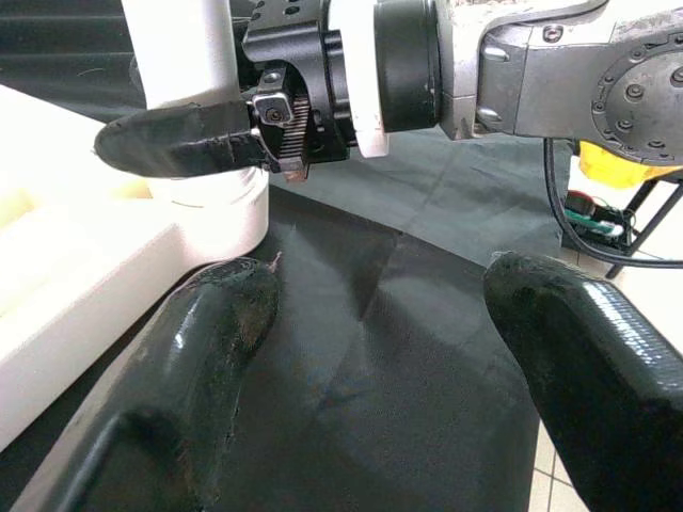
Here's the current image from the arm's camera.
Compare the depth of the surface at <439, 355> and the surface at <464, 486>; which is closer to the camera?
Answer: surface at <464, 486>
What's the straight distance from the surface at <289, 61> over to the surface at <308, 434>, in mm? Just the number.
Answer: 136
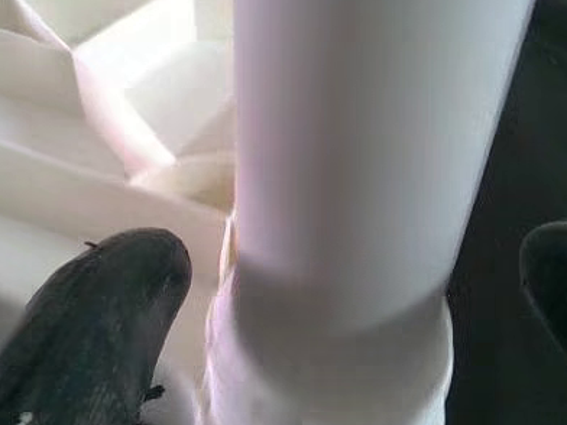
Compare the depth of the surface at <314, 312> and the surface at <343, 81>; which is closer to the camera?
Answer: surface at <343, 81>
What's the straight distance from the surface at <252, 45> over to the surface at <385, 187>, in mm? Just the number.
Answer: 22
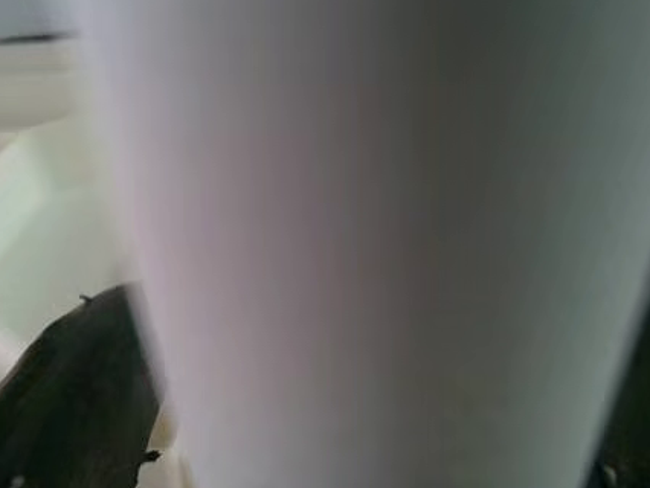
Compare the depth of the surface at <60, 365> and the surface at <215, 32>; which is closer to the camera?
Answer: surface at <215, 32>
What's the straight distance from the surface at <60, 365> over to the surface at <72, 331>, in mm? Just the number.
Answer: 6
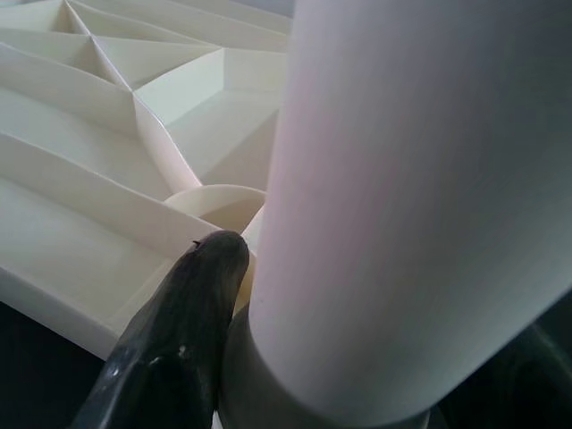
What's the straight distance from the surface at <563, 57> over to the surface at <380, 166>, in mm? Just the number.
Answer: 21
